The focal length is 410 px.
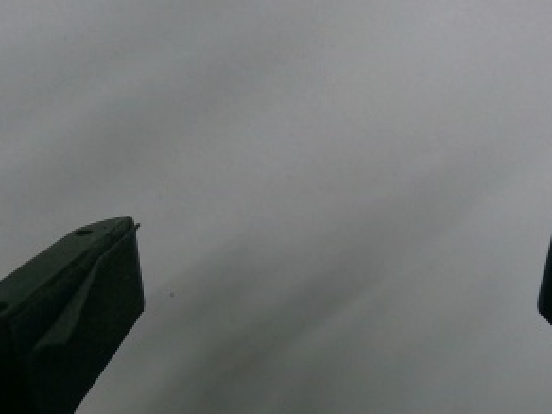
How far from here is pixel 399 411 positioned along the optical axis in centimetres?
13.2

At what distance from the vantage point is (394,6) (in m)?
0.130

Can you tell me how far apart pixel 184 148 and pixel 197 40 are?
0.108 feet

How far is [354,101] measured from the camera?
0.129 m

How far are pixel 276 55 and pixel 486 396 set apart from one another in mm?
132

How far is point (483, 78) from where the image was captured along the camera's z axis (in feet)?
0.437

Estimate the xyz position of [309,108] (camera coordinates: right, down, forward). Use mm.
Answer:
(10, -31, 128)

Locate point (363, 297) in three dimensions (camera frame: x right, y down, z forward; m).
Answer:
(0.028, 0.029, 0.131)

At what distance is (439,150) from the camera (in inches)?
5.19

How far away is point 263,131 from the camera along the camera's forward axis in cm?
12.7

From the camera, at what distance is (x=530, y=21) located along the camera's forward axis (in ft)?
0.440

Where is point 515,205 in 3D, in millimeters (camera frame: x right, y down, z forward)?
(82, -1, 135)

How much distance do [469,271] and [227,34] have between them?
10.9 cm

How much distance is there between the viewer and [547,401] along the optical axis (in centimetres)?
13.6

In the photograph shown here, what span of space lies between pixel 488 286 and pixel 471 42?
0.269ft

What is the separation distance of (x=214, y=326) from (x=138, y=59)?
0.083 m

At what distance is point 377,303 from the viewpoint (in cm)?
13.1

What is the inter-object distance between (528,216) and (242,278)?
0.324ft
